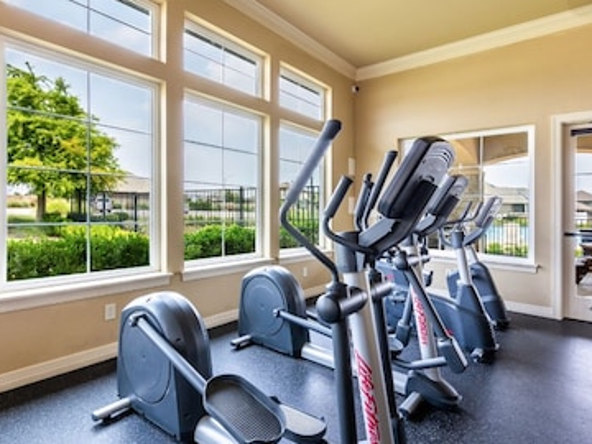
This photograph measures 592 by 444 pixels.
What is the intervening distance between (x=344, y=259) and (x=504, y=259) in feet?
12.6

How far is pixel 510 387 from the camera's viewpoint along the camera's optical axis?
2634mm

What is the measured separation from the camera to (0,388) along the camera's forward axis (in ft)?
8.32

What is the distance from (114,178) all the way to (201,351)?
5.90 ft

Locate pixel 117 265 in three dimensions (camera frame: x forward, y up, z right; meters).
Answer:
(3.24, -0.34, -1.50)

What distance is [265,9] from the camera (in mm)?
4003

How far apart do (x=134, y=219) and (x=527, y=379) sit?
131 inches

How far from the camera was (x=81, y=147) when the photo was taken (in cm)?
293

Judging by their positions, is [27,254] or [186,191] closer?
[27,254]

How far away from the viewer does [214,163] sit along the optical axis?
154 inches

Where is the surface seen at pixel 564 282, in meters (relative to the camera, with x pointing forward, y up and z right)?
(4.15, -0.64, 3.00)

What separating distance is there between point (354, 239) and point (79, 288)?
7.83ft

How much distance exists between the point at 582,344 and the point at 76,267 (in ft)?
14.4

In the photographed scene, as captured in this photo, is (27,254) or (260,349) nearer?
(27,254)

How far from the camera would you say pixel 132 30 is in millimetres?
3123

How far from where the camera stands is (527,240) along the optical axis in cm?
434

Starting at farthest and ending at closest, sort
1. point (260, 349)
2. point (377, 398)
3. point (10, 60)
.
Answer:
point (260, 349) → point (10, 60) → point (377, 398)

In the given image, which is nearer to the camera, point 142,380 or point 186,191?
point 142,380

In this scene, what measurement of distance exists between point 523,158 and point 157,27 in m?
4.24

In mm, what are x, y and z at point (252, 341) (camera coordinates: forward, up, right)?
(3373, -1013, -374)

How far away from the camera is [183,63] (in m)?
3.40

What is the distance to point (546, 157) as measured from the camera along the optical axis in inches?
162

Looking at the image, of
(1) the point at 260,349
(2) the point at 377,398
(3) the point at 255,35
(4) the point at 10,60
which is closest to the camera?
(2) the point at 377,398
